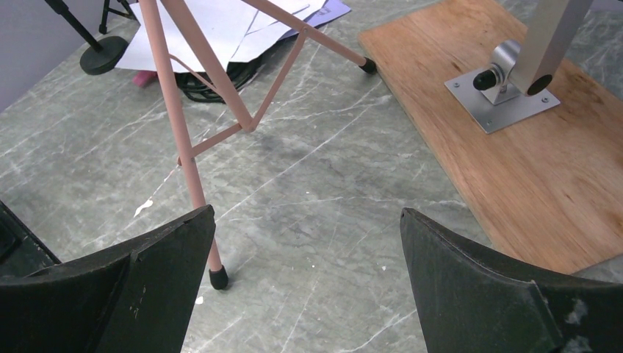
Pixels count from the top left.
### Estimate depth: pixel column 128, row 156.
Maybe 0.522 metres.

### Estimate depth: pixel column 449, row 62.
Maybe 0.459 metres.

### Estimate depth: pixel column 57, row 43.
Maybe 0.723 metres.

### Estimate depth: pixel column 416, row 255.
Maybe 0.124 metres.

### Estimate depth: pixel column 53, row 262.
Maybe 0.445 metres.

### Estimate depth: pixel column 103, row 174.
Maybe 0.513 metres.

